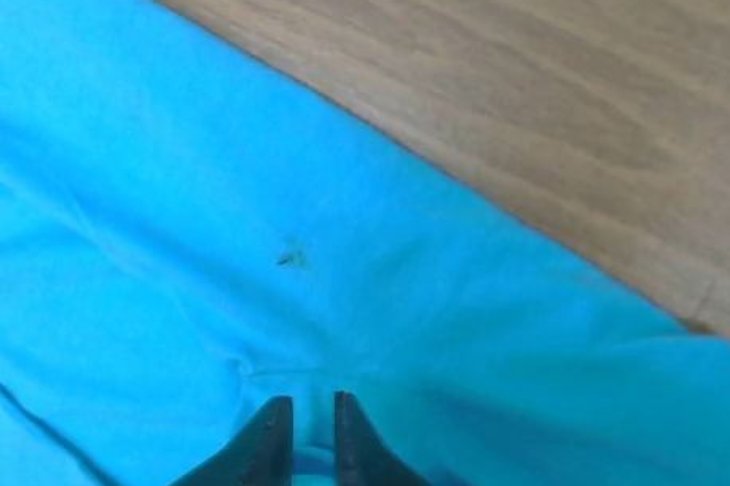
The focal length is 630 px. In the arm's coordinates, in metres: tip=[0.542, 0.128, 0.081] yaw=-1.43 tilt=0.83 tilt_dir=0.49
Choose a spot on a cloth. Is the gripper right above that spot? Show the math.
Cloth: pixel (105, 235)
Where the gripper would land: (358, 381)
Error right in the picture ~ -0.086 m
Error up in the picture ~ 0.043 m
Picture right, in the arm's axes = (cos(yaw), sin(yaw)) = (cos(-1.43), sin(-1.43)) = (0.140, -0.990)
Picture up, in the arm's axes = (-sin(yaw), cos(yaw)) = (0.990, 0.140)
Move = error right * picture right + error up * picture up = -0.086 * (0.140, -0.990) + 0.043 * (0.990, 0.140) = (0.031, 0.091) m
Target = tip + move = (0.542, 0.128) + (0.031, 0.091) = (0.573, 0.219) m
Length of the move = sqrt(0.031**2 + 0.091**2) = 0.096 m
Lined up (within 0.02 m)? 0.096 >= 0.02, so no
